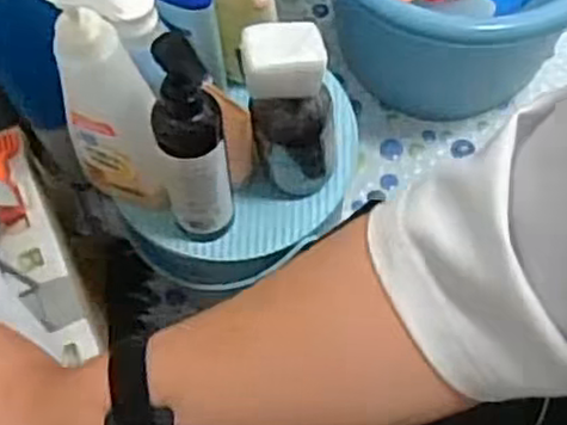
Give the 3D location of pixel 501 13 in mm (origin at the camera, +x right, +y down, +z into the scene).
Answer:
(250, -225, 927)

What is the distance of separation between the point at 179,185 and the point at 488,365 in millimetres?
393

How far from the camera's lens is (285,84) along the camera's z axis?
25.58 inches

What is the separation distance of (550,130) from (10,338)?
0.327 meters

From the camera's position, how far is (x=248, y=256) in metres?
0.784

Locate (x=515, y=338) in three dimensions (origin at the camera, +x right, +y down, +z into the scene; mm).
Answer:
(101, 55, 351)

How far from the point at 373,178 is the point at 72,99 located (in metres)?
0.562

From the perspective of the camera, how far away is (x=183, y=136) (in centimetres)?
64.0

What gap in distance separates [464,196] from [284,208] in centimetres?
45.1

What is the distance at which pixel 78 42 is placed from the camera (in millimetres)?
597

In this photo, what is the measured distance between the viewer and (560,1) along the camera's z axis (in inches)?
35.84

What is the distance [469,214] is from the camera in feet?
1.141

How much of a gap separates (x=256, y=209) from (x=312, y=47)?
210 mm

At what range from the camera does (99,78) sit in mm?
639

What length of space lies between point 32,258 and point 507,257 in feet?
1.713

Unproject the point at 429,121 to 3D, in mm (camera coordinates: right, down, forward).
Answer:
(212, -131, 1174)

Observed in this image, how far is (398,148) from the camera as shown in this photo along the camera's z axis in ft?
3.803

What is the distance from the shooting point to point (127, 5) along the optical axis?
0.648m
